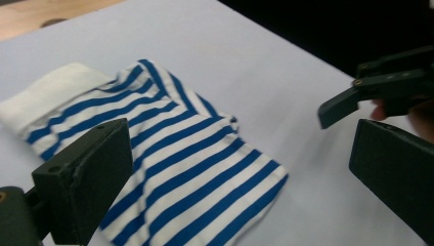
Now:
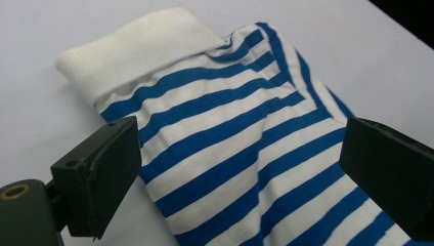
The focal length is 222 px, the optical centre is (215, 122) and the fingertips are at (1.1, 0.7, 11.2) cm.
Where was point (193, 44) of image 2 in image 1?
[86, 85]
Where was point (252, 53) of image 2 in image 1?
[138, 81]
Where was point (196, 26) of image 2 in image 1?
[87, 73]
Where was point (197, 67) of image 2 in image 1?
[90, 99]
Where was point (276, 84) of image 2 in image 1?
[157, 99]
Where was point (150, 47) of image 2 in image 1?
[54, 93]
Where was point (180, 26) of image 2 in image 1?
[74, 75]
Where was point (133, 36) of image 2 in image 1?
[40, 88]
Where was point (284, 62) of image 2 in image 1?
[161, 83]
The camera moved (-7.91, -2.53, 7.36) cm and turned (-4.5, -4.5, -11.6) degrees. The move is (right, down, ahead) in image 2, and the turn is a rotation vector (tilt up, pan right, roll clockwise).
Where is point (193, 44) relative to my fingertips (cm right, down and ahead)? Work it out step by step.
Match in image 1: (86, 85)
Lens distortion: small
With the camera's turn undone = (86, 85) rotated by (4.5, 4.5, 11.6) degrees = (117, 46)
Shift in x = 117 − 193 = -76 px
Pixels from centre = 117 − 215 = -98 px
Depth = (focal length × move right − pixels from centre × move ahead) ÷ shift = (222 × (-7.91) − (-98) × 7.36) ÷ (-76) = (-1756.02 − (-721.28)) ÷ (-76) = -1034.74 ÷ (-76) = 13.6 cm
Right of the camera = (x − centre x) × depth ÷ focal length = (193 − 215) × 13.6 ÷ 222 = -1.3 cm
Down from the camera = (y − centre y) × depth ÷ focal length = (44 − 122) × 13.6 ÷ 222 = -4.8 cm
Offset = (right, down, depth) − fingertips = (-1.3, -4.8, 13.6) − (1.1, 0.7, 11.2) = (-2.4, -5.5, 2.4) cm
Would the fingertips close on that exact spot? no
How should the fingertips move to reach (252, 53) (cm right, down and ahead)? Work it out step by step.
Match in image 1: (138, 81)
Lens distortion: small
With the camera's turn undone = (138, 81) rotated by (4.5, 4.5, 11.6) degrees = (167, 51)
Shift in x = 167 − 252 = -85 px
Pixels from centre = 167 − 215 = -48 px
Depth = (focal length × move right − pixels from centre × move ahead) ÷ shift = (222 × (-7.91) − (-48) × 7.36) ÷ (-85) = (-1756.02 − (-353.28)) ÷ (-85) = -1402.74 ÷ (-85) = 16.5 cm
Right of the camera = (x − centre x) × depth ÷ focal length = (252 − 215) × 16.5 ÷ 222 = 2.8 cm
Down from the camera = (y − centre y) × depth ÷ focal length = (53 − 122) × 16.5 ÷ 222 = -5.1 cm
Offset = (right, down, depth) − fingertips = (2.8, -5.1, 16.5) − (1.1, 0.7, 11.2) = (1.7, -5.8, 5.3) cm
Would the fingertips close on that exact spot? no
